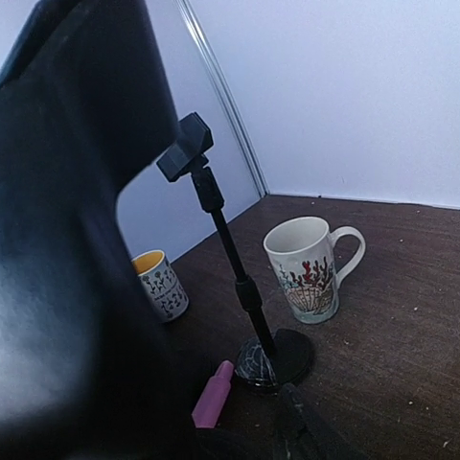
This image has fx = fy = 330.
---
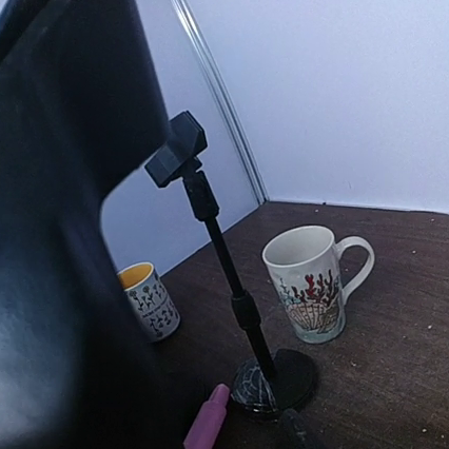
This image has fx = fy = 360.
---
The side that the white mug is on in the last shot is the right.
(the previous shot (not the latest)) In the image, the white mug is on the right.
